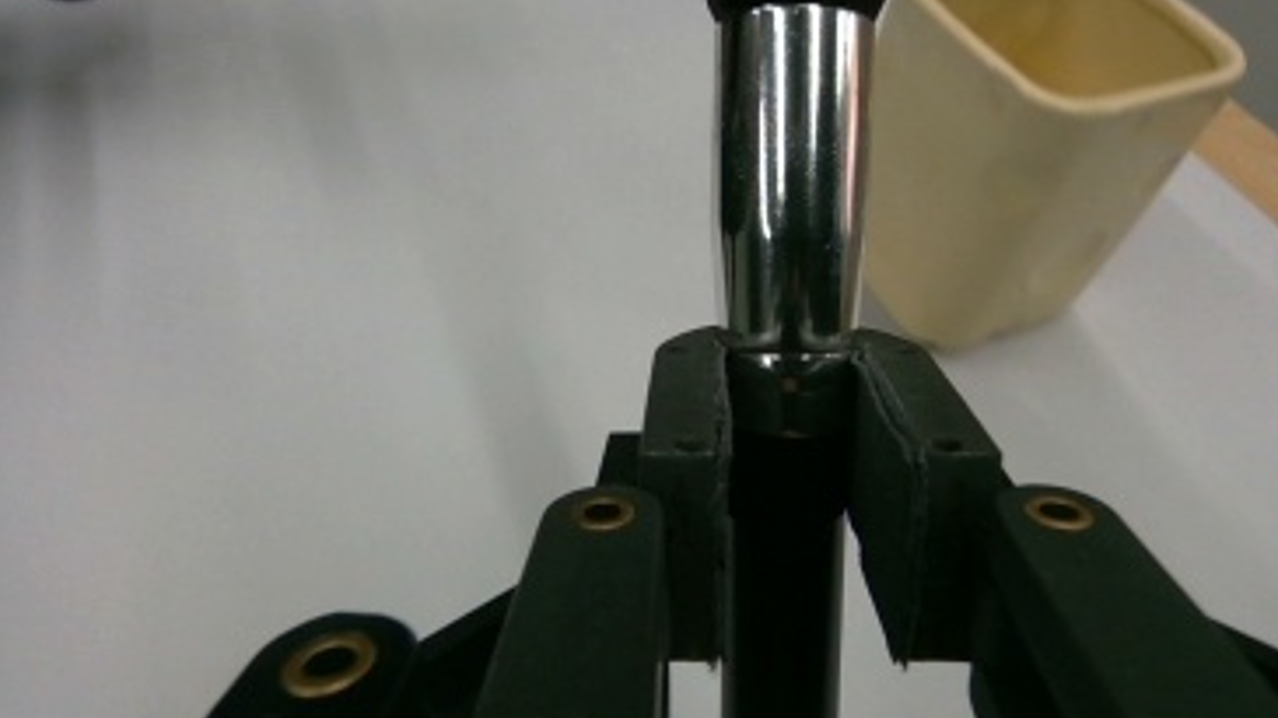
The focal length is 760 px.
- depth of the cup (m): 0.20
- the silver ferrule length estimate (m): 0.04
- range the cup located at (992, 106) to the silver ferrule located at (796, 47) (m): 0.14
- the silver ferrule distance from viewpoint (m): 0.08
